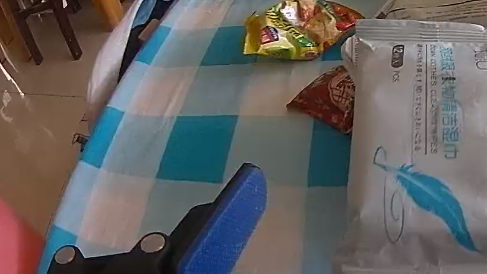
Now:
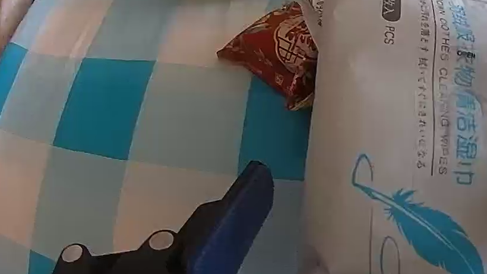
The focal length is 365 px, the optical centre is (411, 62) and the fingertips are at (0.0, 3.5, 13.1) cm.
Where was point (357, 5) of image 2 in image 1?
[375, 61]
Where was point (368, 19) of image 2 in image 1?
[382, 68]
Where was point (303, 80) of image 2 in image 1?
[350, 115]
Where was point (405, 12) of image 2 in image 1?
[406, 60]
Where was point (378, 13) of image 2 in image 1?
[388, 64]
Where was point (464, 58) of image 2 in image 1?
[447, 81]
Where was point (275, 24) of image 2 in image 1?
[328, 80]
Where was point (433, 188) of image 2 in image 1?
[427, 162]
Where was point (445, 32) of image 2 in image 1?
[433, 67]
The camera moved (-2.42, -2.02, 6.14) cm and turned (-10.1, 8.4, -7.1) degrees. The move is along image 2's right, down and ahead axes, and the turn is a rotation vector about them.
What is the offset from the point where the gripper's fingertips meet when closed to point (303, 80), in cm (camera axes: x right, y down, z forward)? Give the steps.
Same point in image 1: (350, 115)
Lens distortion: small
With the camera's turn undone = (350, 115) rotated by (10.1, -8.4, 7.1) degrees = (292, 40)
Parallax in y = 40 − 80 = -40 px
Pixels from centre = 40 − 62 = -22 px
Depth = (focal length × move down − pixels from centre × move ahead) ÷ parallax = (365 × (-2.02) − (-22) × 6.14) ÷ (-40) = (-737.3 − (-135.08)) ÷ (-40) = -602.22 ÷ (-40) = 15.1 cm
Right of the camera = (x − centre x) × depth ÷ focal length = (303 − 411) × 15.1 ÷ 365 = -4.5 cm
Down from the camera = (y − centre y) × depth ÷ focal length = (80 − 62) × 15.1 ÷ 365 = 0.7 cm
From the fingertips = (right, down, depth) − fingertips = (-4.5, 0.7, 15.1) − (0.0, 3.5, 13.1) = (-4.5, -2.8, 2.0) cm
Between the fingers? no
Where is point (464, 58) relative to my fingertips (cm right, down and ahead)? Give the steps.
Same point in image 1: (447, 81)
Lens distortion: small
With the camera's turn undone = (447, 81) rotated by (10.1, -8.4, 7.1) degrees = (395, 18)
Parallax in x = 395 − 464 = -69 px
Pixels from centre = 395 − 411 = -16 px
Depth = (focal length × move right − pixels from centre × move ahead) ÷ parallax = (365 × (-2.42) − (-16) × 6.14) ÷ (-69) = (-883.3 − (-98.24)) ÷ (-69) = -785.06 ÷ (-69) = 11.4 cm
Right of the camera = (x − centre x) × depth ÷ focal length = (464 − 411) × 11.4 ÷ 365 = 1.7 cm
Down from the camera = (y − centre y) × depth ÷ focal length = (58 − 62) × 11.4 ÷ 365 = -0.1 cm
From the fingertips = (right, down, depth) − fingertips = (1.7, -0.1, 11.4) − (0.0, 3.5, 13.1) = (1.7, -3.6, -1.7) cm
Between the fingers? no
